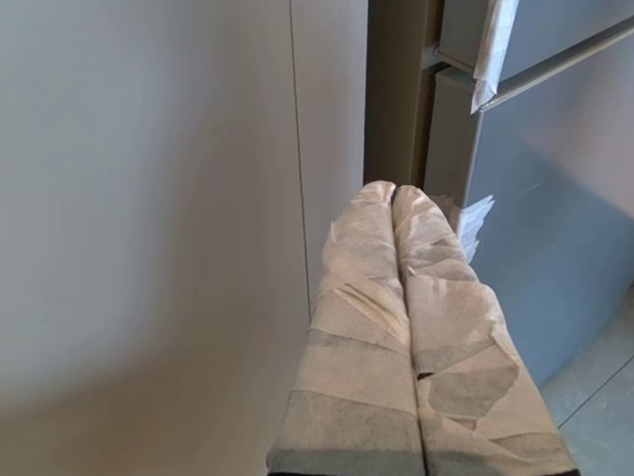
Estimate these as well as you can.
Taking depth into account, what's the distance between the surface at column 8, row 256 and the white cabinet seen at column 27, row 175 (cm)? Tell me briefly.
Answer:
It's about 5.7 centimeters.
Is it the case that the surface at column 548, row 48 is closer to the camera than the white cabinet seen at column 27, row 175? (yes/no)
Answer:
no
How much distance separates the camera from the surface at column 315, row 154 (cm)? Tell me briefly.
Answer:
The surface at column 315, row 154 sits about 48.1 centimeters away.
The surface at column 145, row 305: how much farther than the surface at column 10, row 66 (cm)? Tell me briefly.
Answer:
Roughly 16.0 centimeters.
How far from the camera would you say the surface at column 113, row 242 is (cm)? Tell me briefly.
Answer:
40.9 centimeters, roughly.
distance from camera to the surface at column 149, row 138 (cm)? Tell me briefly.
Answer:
Its depth is about 37.8 centimeters.
